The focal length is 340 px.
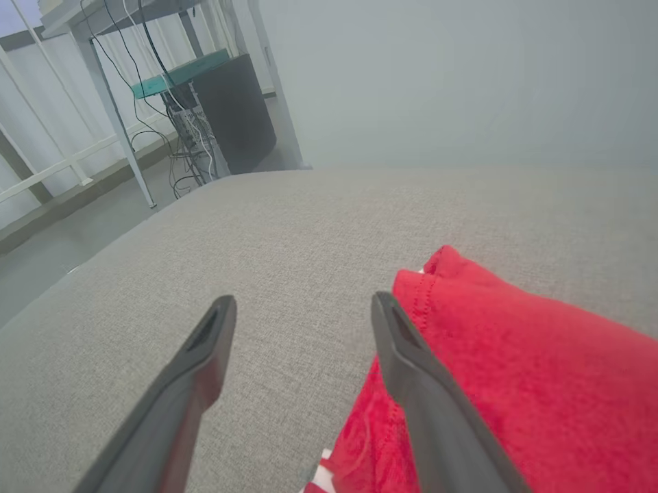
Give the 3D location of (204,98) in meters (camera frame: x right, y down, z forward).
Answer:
(-0.459, -0.543, 1.257)

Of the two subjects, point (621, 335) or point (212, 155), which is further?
point (212, 155)

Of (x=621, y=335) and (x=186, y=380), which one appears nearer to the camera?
(x=186, y=380)

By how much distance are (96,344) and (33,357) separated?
87mm

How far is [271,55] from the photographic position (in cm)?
74.7

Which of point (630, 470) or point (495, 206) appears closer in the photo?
point (630, 470)

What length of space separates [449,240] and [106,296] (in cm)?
34.3

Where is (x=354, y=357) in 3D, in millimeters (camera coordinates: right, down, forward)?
(15, 66, 197)

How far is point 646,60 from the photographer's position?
18.54 inches

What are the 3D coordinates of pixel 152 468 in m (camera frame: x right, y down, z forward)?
(-0.030, 0.038, 0.052)

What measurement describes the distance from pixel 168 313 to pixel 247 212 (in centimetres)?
17.0

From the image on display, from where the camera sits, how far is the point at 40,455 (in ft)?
0.675

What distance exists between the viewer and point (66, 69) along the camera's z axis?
1.639 meters

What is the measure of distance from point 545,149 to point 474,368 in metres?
0.587

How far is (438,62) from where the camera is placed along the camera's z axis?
0.601m

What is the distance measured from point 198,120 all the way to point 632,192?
130.2cm

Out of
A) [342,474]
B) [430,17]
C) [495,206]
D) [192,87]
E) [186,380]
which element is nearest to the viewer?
[186,380]

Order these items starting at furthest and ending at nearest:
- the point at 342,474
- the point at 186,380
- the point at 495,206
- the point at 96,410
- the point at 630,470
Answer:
the point at 495,206 > the point at 96,410 > the point at 342,474 > the point at 630,470 > the point at 186,380

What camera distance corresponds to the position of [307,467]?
0.155 meters

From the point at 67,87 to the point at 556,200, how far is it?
2169 mm

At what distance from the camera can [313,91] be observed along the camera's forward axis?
0.751 metres

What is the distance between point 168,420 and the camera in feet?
0.199

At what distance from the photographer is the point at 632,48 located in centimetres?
47.1
